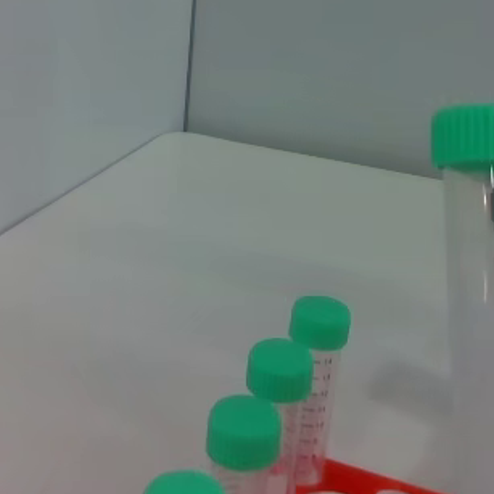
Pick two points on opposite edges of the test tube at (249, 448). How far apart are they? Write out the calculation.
True size ≈ 2.0 cm
Edge pixels: (206, 448), (279, 448)
Apparent size = 279 − 206 = 73 px
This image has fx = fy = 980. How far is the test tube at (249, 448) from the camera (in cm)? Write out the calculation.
Distance = focal length × true size ÷ apparent size = 980 × 2.0 ÷ 73 = 26.8 cm
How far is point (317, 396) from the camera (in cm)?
33.6
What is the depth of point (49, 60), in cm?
65.6
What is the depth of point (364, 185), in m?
0.811
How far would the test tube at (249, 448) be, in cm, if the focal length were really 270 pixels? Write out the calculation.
Distance = focal length × true size ÷ apparent size = 270 × 2.0 ÷ 73 = 7.4 cm
